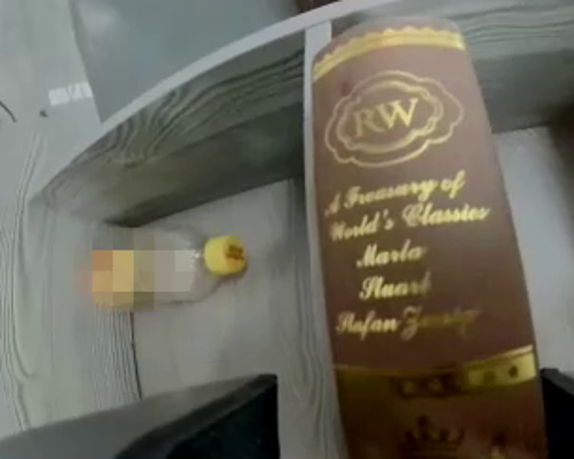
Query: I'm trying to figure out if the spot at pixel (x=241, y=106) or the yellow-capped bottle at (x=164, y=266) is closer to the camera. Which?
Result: the spot at pixel (x=241, y=106)
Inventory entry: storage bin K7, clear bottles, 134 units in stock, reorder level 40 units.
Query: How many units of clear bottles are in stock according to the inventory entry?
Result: The entry lists 134 units in stock.
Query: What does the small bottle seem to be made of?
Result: It seems to be made of clear plastic or glass.
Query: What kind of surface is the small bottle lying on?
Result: It is lying in a pale grey compartment with a wood-grain look.
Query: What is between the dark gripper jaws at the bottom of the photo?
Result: a brown book-like object with gold lettering
